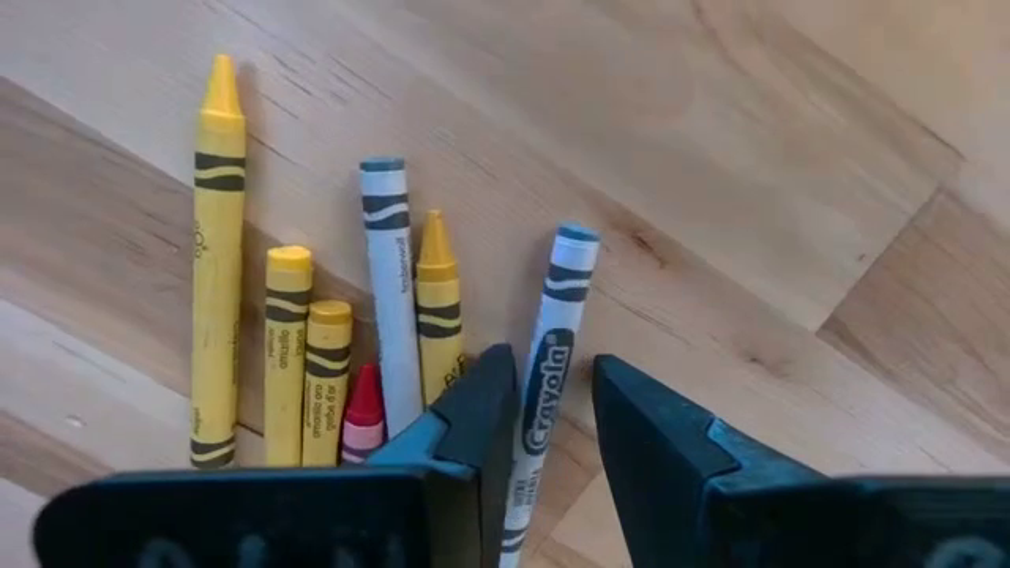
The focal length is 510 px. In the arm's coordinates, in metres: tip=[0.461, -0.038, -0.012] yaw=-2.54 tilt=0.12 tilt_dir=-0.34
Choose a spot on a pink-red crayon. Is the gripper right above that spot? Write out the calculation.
Pink-red crayon: at (363, 418)
Going straight down, the gripper lands at: (562, 371)
Error right in the picture ~ -0.038 m
Error up in the picture ~ -0.004 m
Picture right, in the arm's axes = (cos(yaw), sin(yaw)) = (cos(-2.54), sin(-2.54)) = (-0.824, -0.566)
Picture up, in the arm's axes = (-sin(yaw), cos(yaw)) = (0.566, -0.824)
Move = error right * picture right + error up * picture up = -0.038 * (-0.824, -0.566) + (-0.004) * (0.566, -0.824) = (0.029, 0.025) m
Goal = tip + move = (0.461, -0.038) + (0.029, 0.025) = (0.490, -0.013) m
Distance to move = sqrt(0.029**2 + 0.025**2) = 0.038 m
Lined up (within 0.02 m)? 0.038 >= 0.02, so no
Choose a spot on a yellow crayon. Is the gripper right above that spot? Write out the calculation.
Yellow crayon: at (218, 183)
Going straight down, the gripper lands at: (562, 371)
Error right in the picture ~ -0.060 m
Error up in the picture ~ 0.040 m
Picture right, in the arm's axes = (cos(yaw), sin(yaw)) = (cos(-2.54), sin(-2.54)) = (-0.824, -0.566)
Picture up, in the arm's axes = (-sin(yaw), cos(yaw)) = (0.566, -0.824)
Move = error right * picture right + error up * picture up = -0.060 * (-0.824, -0.566) + 0.040 * (0.566, -0.824) = (0.072, 0.001) m
Goal = tip + move = (0.461, -0.038) + (0.072, 0.001) = (0.533, -0.037) m
Distance to move = sqrt(0.072**2 + 0.001**2) = 0.072 m
Lined up (within 0.02 m)? 0.072 >= 0.02, so no
